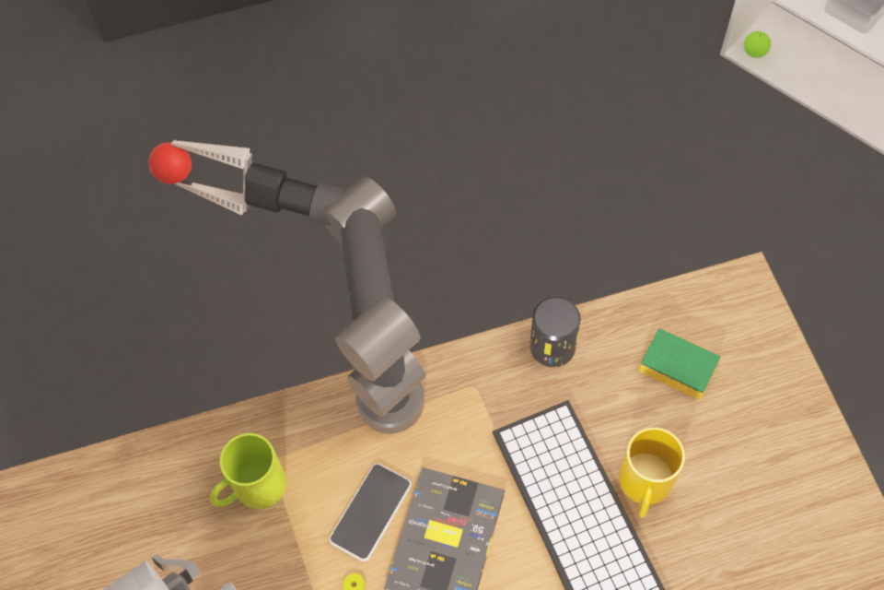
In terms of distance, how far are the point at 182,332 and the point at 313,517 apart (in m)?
1.06

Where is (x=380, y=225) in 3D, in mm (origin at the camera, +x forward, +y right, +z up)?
(1802, -96, 109)

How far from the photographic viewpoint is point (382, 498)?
5.705 feet

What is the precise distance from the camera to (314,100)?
2.97 metres

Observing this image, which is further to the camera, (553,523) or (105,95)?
(105,95)

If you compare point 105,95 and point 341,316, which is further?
point 105,95

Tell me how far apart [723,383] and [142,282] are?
149.0 centimetres

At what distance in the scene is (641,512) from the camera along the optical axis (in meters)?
1.66

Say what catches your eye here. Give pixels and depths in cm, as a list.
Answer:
- phone [370,512]: 173.0 cm
- mug [250,467]: 177.1 cm

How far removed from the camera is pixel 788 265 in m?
2.71

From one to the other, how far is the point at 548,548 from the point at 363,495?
288 mm

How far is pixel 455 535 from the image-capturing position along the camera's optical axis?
1703 mm

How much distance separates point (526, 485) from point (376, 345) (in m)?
0.35

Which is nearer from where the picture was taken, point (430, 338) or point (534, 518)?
point (534, 518)

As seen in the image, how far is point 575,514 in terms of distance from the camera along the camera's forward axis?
171.0 cm

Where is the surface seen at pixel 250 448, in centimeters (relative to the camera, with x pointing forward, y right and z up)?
(172.6, -28.7, -23.0)

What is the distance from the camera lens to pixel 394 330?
157.8 centimetres

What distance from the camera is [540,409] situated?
1.81 m
